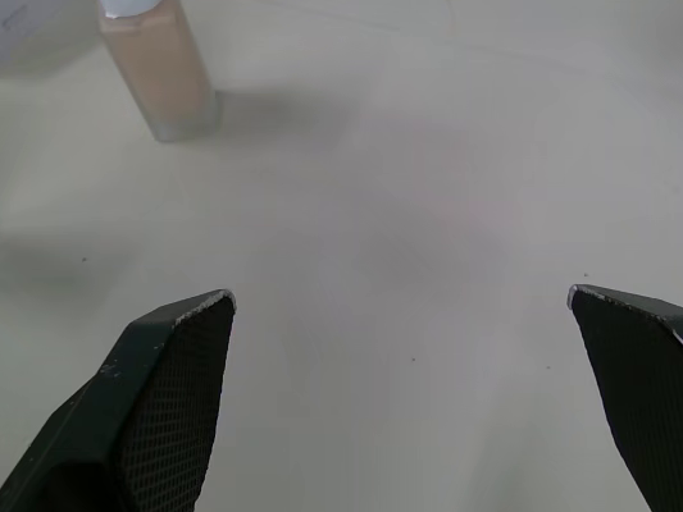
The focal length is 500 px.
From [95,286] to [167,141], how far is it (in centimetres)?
8.2

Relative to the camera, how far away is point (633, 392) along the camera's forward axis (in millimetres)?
78

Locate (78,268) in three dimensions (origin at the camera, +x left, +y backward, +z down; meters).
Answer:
(0.108, -0.213, 0.005)

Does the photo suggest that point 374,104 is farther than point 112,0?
Yes

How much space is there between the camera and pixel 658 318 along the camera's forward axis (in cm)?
7.2

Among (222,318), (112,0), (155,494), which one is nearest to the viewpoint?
(155,494)

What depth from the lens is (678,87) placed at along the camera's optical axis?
239mm

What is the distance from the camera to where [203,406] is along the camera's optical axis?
8.2cm

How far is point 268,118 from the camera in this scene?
25.1cm

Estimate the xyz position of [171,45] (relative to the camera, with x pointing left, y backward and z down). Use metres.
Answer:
(0.072, -0.216, -0.089)

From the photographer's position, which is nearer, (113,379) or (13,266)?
(113,379)

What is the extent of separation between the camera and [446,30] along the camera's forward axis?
0.28 metres

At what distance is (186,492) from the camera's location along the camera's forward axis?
73 mm

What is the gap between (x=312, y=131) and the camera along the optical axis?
24.3cm

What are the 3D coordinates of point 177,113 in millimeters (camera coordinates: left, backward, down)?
(79, -248, -69)

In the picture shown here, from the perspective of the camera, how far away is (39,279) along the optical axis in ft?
0.69

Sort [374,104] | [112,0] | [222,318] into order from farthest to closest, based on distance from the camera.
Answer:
1. [374,104]
2. [112,0]
3. [222,318]

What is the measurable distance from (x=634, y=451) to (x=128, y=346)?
7.8cm

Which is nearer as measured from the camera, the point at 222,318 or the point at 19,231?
the point at 222,318

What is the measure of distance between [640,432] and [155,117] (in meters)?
0.23

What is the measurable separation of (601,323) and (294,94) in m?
0.21

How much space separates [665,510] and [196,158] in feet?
0.73

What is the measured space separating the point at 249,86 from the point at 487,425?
0.672ft
